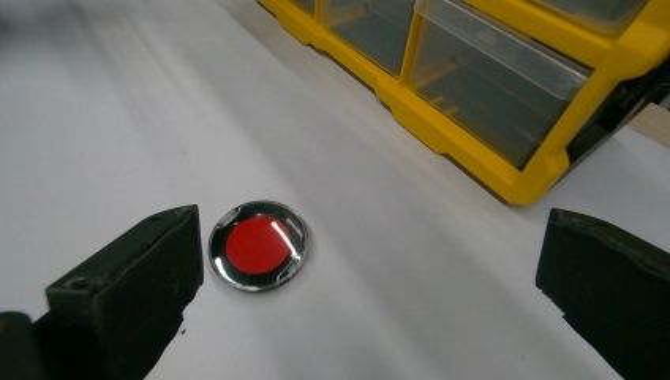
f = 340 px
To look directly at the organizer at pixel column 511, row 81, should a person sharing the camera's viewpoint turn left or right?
right
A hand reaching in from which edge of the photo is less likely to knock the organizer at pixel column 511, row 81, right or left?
left
